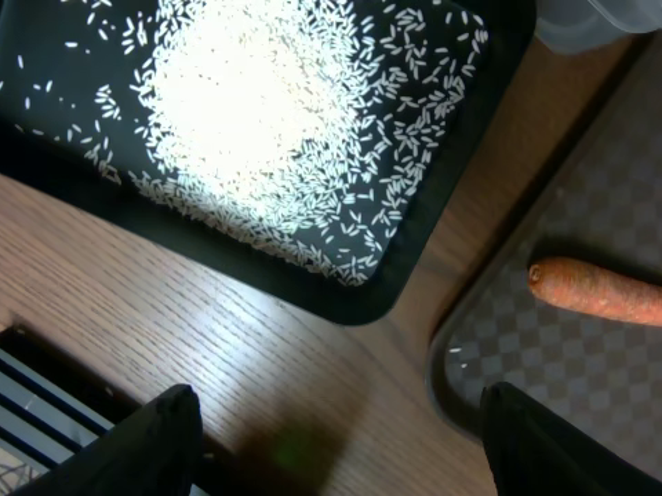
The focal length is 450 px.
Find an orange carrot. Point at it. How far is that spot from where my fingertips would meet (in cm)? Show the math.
Where the fingertips would meet: pixel (333, 407), depth ≈ 9.5 cm
Orange carrot: pixel (577, 287), depth ≈ 23.7 cm
Forward = object depth - fingertip depth = 23.7 - 9.5 = 14.2 cm
Right of the fingertips ≈ 12.8 cm
Down from the fingertips ≈ -1.3 cm
Distance = √(forward² + right² + down²) = √(14.2² + 12.8² + (-1.3)²) = 19.2 cm
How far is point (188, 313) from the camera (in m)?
0.28
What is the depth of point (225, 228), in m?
0.26
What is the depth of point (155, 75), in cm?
24.7
